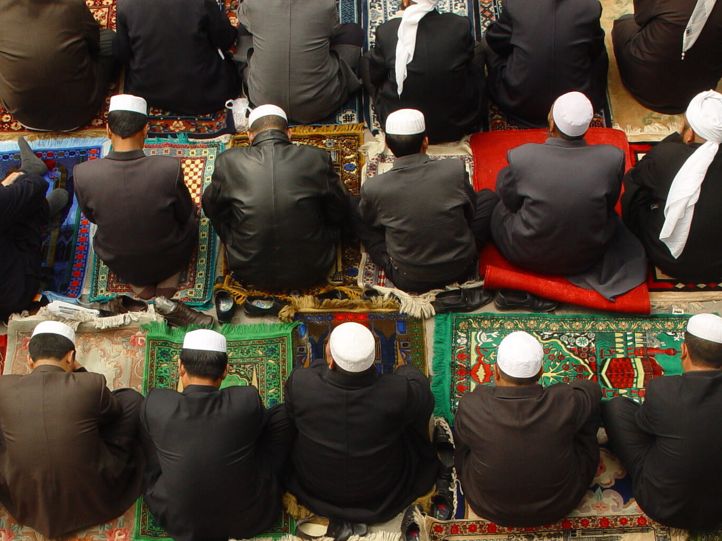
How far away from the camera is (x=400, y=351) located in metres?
4.21

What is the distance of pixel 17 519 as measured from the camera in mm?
3767

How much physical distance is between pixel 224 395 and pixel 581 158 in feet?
6.36

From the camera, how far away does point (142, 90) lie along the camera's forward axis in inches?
191

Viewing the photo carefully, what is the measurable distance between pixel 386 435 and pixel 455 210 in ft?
3.65

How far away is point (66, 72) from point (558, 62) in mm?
2640

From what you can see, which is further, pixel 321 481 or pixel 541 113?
pixel 541 113

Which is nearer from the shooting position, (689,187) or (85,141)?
(689,187)

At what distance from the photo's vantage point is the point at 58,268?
4516mm

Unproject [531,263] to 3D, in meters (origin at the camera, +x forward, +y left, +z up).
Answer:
(4.24, -0.84, 0.04)

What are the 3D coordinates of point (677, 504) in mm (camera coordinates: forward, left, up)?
(3610, -1334, -987)

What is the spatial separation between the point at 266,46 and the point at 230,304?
1410 mm

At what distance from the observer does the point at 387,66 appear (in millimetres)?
4569

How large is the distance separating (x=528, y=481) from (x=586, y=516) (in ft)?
1.67

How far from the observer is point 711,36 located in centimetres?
454

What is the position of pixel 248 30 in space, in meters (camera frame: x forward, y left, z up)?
(4.75, 0.62, 1.33)

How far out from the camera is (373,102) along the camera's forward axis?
4.92m

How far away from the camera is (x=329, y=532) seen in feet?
12.4

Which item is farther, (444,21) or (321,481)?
(444,21)

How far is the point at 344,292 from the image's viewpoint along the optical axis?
4.35 meters

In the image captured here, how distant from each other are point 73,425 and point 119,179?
3.78 feet
